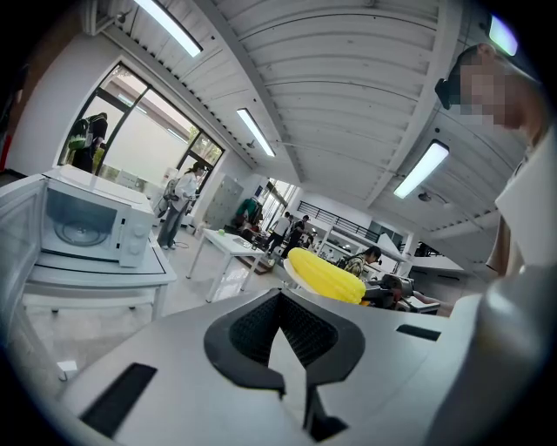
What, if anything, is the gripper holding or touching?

Nothing is clearly held between the jaws, though a yellow object sits right by their tips and it's hard to tell if they touch it.

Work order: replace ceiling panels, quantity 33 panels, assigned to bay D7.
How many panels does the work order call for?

33 panels

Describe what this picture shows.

A fisheye view from a gripper shows a large indoor workspace with a white microwave on the left, a yellow corn-like object ahead, a person close by on the right and more people in the background.

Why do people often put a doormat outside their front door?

They use it to wipe dirt and water off their shoes before going inside.

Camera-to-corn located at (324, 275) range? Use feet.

about 0.7 ft

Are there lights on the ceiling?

Yes, several long lights are mounted on the ceiling.

